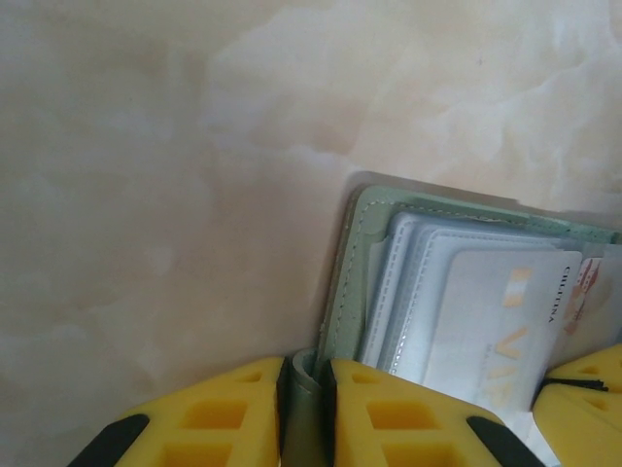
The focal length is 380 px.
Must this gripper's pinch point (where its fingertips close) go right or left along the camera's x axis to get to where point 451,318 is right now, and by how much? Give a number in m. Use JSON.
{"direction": "right", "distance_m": 0.037}

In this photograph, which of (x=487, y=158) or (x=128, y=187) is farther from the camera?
(x=487, y=158)

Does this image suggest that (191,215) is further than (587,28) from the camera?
No

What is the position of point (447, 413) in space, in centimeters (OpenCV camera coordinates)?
(2.4, 3.0, 6.4)

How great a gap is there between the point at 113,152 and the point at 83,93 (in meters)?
0.010

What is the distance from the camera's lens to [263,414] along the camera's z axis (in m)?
0.064

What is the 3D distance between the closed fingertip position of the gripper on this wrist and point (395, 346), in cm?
2.3

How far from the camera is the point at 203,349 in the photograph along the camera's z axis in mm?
84

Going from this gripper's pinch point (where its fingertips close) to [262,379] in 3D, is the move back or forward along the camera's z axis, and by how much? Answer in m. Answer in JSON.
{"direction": "back", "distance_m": 0.017}

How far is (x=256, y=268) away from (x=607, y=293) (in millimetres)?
132

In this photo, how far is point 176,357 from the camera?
81 millimetres

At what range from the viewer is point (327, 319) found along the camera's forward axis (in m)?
0.092

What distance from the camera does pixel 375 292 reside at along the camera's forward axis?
0.308 ft

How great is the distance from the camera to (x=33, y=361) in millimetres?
70

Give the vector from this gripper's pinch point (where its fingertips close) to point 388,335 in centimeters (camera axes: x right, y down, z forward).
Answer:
(2.0, -1.0, 0.1)

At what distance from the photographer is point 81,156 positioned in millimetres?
64

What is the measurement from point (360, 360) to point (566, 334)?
8.2 centimetres

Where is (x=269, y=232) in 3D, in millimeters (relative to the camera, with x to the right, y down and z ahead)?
(-7, -1, 82)

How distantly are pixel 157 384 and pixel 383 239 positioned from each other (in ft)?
0.197

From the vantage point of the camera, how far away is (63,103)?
0.201 ft

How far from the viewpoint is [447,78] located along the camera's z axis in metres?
0.089

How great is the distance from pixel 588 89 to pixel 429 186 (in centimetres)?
6.1

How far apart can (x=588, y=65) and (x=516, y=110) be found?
2.9 cm

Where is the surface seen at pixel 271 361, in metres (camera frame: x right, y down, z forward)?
(-0.007, 0.028, 0.086)
